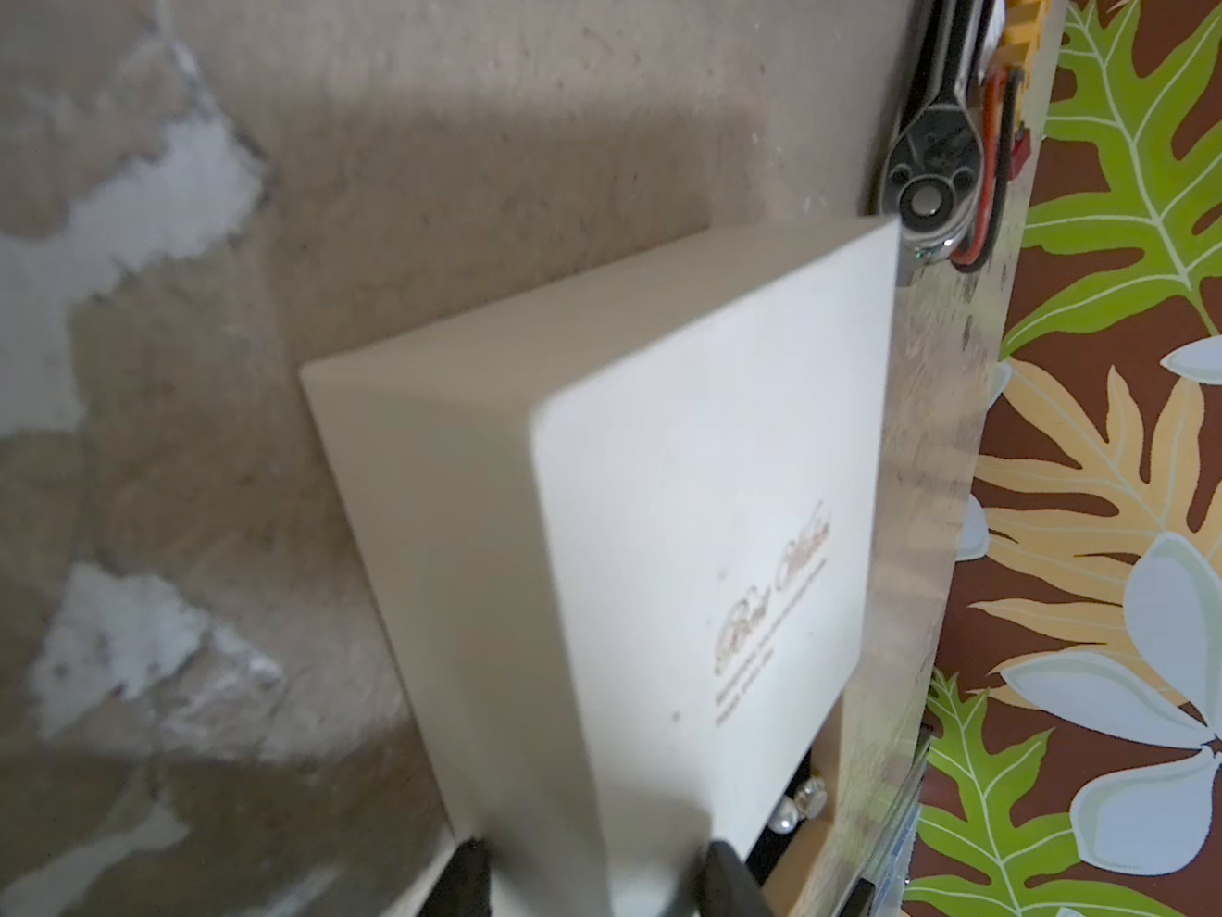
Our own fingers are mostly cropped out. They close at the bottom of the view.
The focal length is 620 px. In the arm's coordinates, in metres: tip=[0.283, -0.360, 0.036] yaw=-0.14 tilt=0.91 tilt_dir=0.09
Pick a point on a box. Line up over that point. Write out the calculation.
Box: at (603, 456)
Going straight down, the gripper lands at: (599, 881)
Error right in the image ~ -0.017 m
Error up in the image ~ 0.066 m
Image right, in the arm's axes = (cos(yaw), sin(yaw)) = (cos(-0.14), sin(-0.14)) = (0.990, -0.140)
Image up, in the arm's axes = (-sin(yaw), cos(yaw)) = (0.140, 0.990)
Move = error right * image right + error up * image up = -0.017 * (0.990, -0.140) + 0.066 * (0.140, 0.990) = (-0.008, 0.068) m
New position = tip + move = (0.283, -0.360) + (-0.008, 0.068) = (0.275, -0.292) m
Length of the move = sqrt((-0.008)**2 + 0.068**2) = 0.068 m
Lined up before moving (within 0.02 m)? 0.068 >= 0.02, so no
